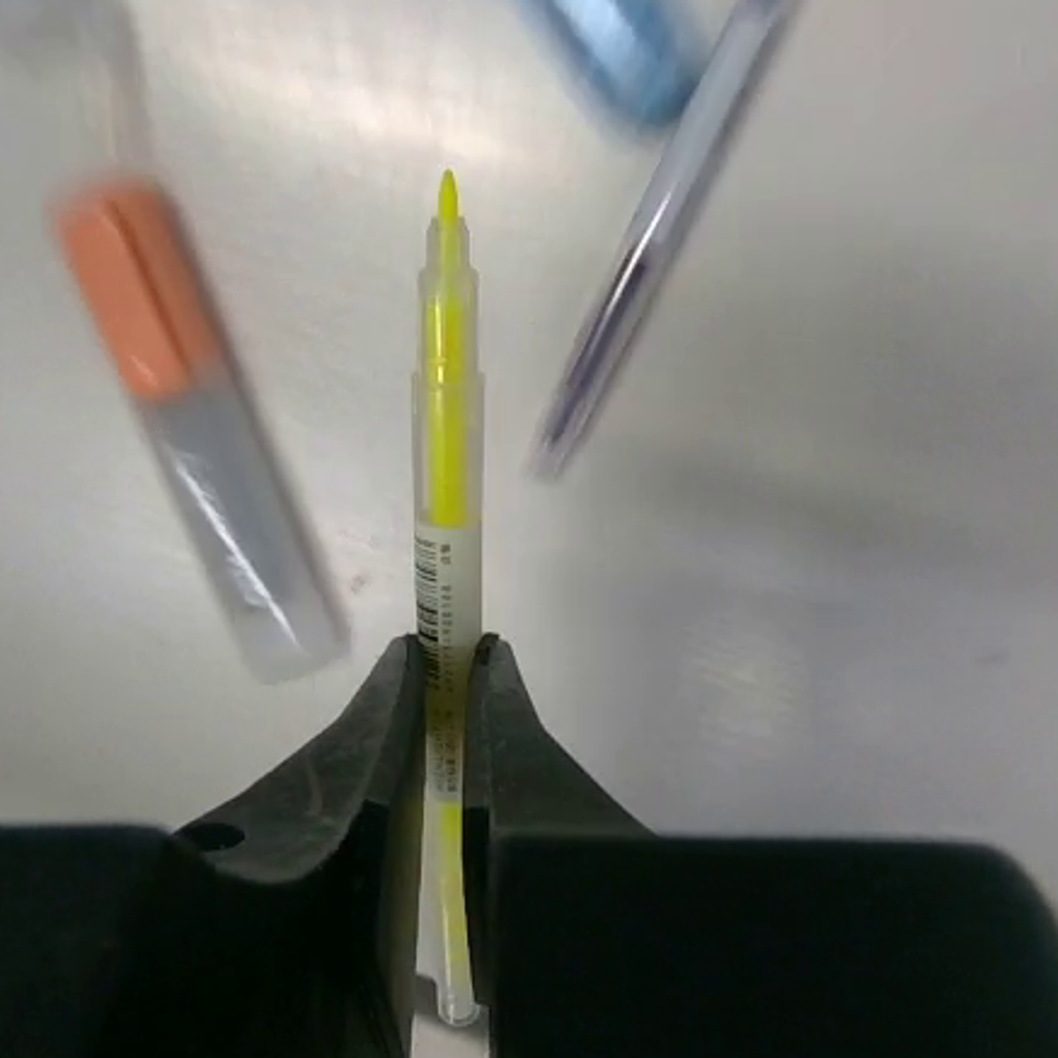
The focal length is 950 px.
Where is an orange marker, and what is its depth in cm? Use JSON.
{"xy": [124, 248], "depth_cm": 20.4}
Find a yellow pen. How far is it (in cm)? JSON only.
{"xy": [449, 386], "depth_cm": 13.0}
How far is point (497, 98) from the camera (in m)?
0.20
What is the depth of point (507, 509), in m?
0.22
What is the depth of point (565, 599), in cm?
22.6
